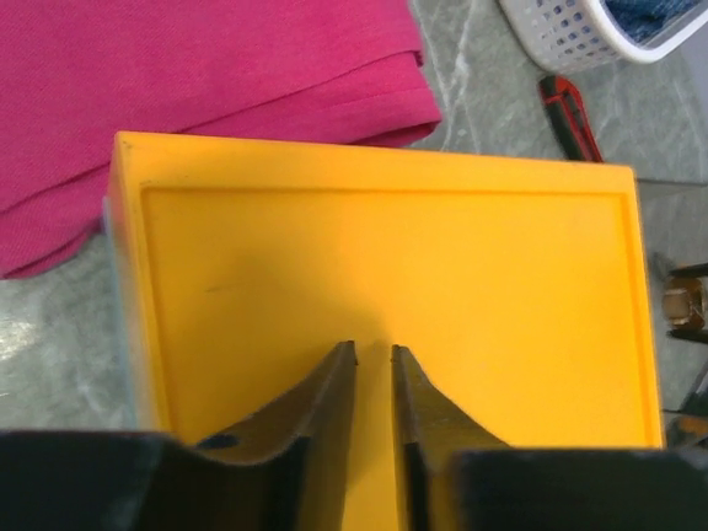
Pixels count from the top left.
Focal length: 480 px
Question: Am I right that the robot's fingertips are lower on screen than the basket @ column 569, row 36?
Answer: Yes.

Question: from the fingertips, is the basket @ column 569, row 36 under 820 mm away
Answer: yes

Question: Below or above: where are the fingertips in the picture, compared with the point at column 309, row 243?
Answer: In the picture, the fingertips are below the point at column 309, row 243.

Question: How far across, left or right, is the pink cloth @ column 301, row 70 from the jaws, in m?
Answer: From here, 0.047 m left.

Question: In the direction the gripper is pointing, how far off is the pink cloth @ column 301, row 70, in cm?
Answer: I'd say 18.8 cm.

